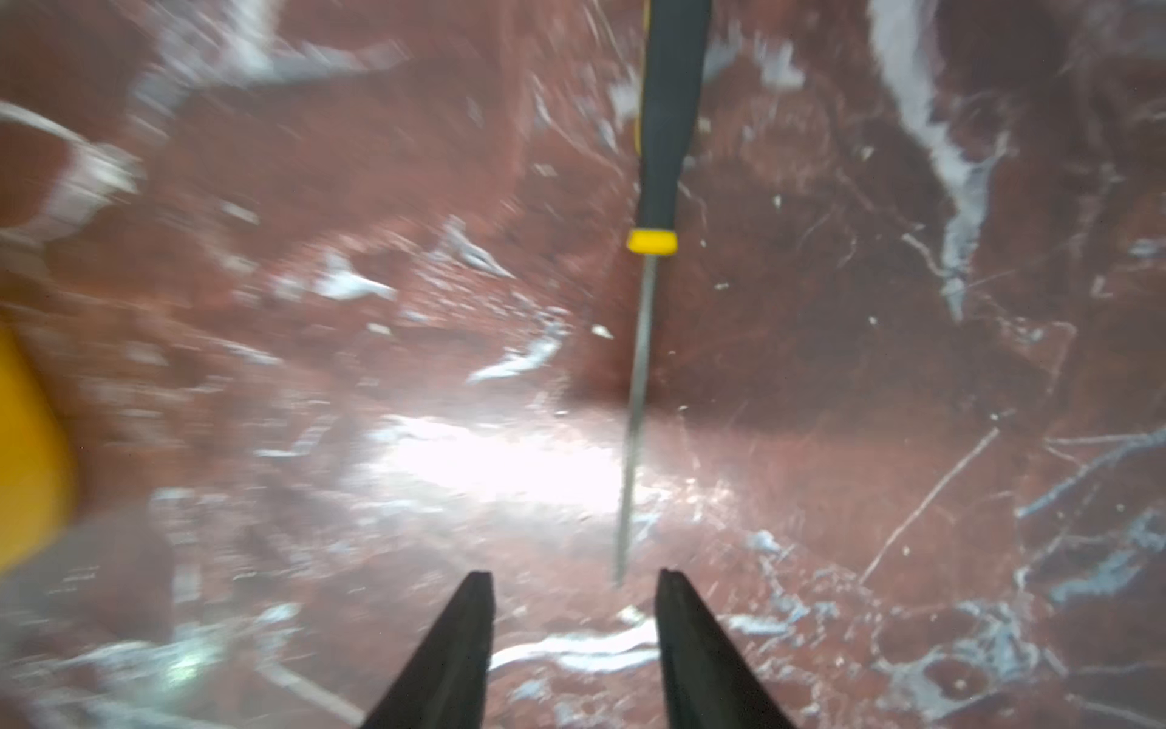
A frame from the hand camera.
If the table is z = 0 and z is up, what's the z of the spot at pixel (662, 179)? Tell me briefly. Relative to the table, the height of the spot at pixel (662, 179) is 0.6in.
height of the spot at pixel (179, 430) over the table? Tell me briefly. Relative to the table, the height of the spot at pixel (179, 430) is 0.0in.
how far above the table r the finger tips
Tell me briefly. The fingertips are 1.9in off the table.
